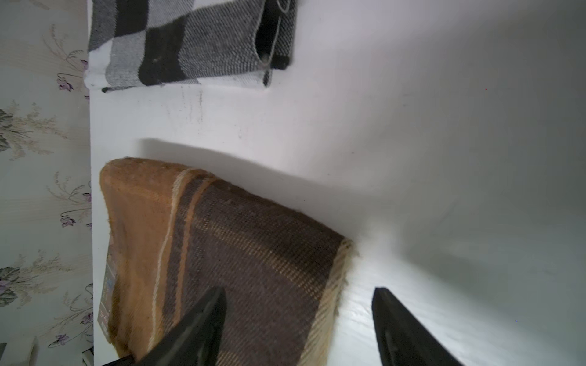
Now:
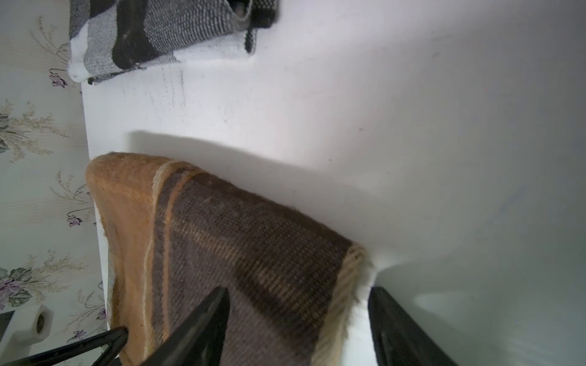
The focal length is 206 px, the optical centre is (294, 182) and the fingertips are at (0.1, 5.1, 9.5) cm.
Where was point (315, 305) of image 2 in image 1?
[316, 282]
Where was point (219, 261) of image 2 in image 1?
[236, 252]
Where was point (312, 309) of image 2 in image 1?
[314, 285]
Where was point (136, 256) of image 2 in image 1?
[147, 252]
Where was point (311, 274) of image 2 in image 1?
[313, 259]
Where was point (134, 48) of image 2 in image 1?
[165, 72]
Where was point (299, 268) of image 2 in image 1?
[304, 254]
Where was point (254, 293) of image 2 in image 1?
[266, 276]
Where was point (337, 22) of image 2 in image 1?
[338, 73]
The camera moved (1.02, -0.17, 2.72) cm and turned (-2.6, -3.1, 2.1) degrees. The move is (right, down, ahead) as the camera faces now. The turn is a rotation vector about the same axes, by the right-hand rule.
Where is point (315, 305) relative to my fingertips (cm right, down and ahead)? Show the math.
Same point in image 1: (316, 282)
Lens distortion: small
Without the rotation = (316, 282) rotated by (2.6, 3.1, -2.1) degrees = (330, 270)
Shift in y = 270 - 305 = -35 px
Pixels from centre = 270 - 182 = 88 px
Depth = (focal length × move down - pixels from centre × move ahead) / shift = (206 × (-0.17) - 88 × 2.72) / (-35) = (-35.02 - 239.36) / (-35) = -274.38 / (-35) = 7.8 cm
Right of the camera ≈ 0.8 cm
Down from the camera ≈ 4.4 cm
From the fingertips = (right, down, depth) - fingertips = (0.8, 4.4, 7.8) - (0.1, 5.1, 9.5) = (0.7, -0.7, -1.7) cm
Between the fingers? maybe
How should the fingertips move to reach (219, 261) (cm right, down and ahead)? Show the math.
Same point in image 1: (236, 252)
Lens distortion: small
Without the rotation = (236, 252) rotated by (2.6, 3.1, -2.1) degrees = (251, 243)
Shift in x = 251 - 219 = 32 px
Pixels from centre = 251 - 294 = -43 px
Depth = (focal length × move right - pixels from centre × move ahead) / shift = (206 × 1.02 - (-43) × 2.72) / 32 = (210.12 - (-116.96)) / 32 = 327.08 / 32 = 10.2 cm
Right of the camera ≈ -3.7 cm
Down from the camera ≈ 3.7 cm
From the fingertips = (right, down, depth) - fingertips = (-3.7, 3.7, 10.2) - (0.1, 5.1, 9.5) = (-3.8, -1.4, 0.7) cm
Between the fingers? maybe
